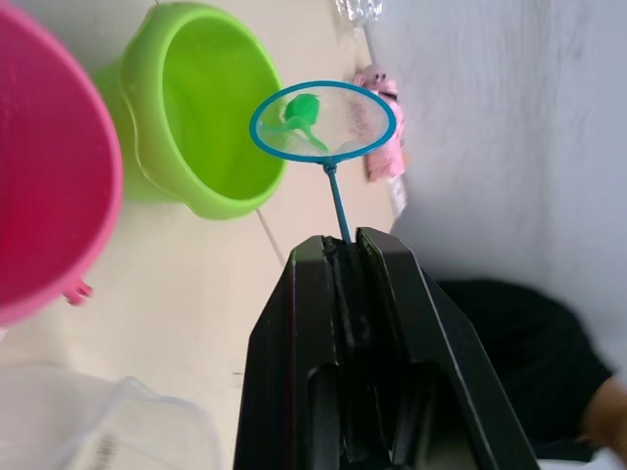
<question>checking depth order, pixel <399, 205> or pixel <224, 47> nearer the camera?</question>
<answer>pixel <224, 47></answer>
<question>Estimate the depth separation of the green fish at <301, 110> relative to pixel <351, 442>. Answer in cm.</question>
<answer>15.4</answer>
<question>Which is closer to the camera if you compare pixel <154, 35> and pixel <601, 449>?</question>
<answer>pixel <154, 35></answer>
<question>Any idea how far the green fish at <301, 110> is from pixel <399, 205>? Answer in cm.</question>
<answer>57.1</answer>
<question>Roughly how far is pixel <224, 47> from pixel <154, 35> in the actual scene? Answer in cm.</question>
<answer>6.2</answer>
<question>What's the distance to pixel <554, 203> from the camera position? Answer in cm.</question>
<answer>73.6</answer>
